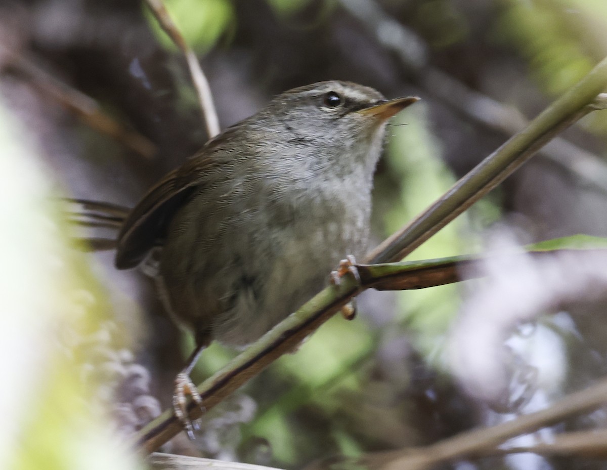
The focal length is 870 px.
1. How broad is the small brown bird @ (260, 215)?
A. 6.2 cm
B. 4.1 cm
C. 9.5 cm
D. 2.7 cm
B. 4.1 cm
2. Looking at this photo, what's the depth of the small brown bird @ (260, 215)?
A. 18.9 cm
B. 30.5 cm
A. 18.9 cm
